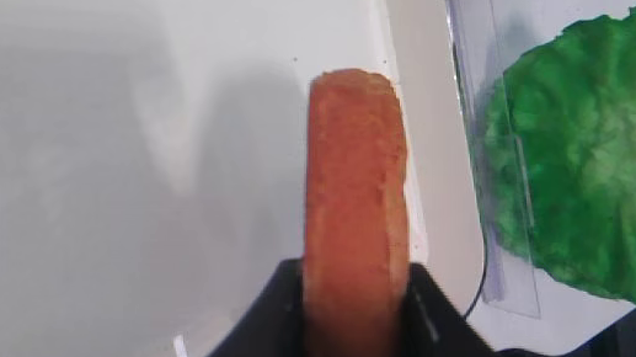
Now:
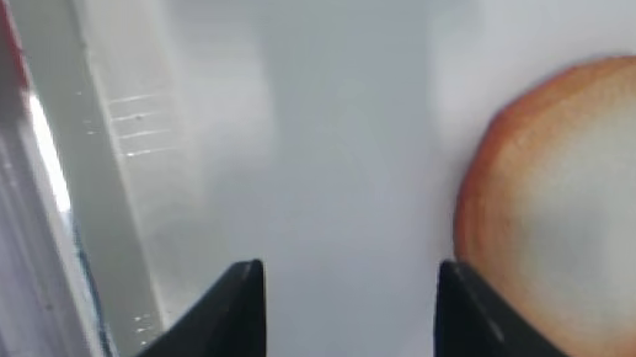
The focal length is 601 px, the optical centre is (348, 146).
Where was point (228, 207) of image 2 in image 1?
out of view
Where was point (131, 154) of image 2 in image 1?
out of view
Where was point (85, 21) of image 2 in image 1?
out of view
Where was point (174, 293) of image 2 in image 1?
out of view
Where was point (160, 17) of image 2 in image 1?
out of view
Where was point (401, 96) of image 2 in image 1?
out of view
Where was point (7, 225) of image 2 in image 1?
out of view
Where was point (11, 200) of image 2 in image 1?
out of view
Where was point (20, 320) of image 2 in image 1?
out of view
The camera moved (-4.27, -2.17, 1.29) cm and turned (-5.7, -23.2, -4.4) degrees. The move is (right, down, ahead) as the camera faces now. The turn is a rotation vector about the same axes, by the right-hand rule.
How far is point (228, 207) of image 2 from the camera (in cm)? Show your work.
In image 1: out of view, so can't triangulate
Estimated depth ≈ 16.9 cm
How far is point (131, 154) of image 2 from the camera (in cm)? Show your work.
In image 1: out of view, so can't triangulate
Estimated depth ≈ 16.1 cm
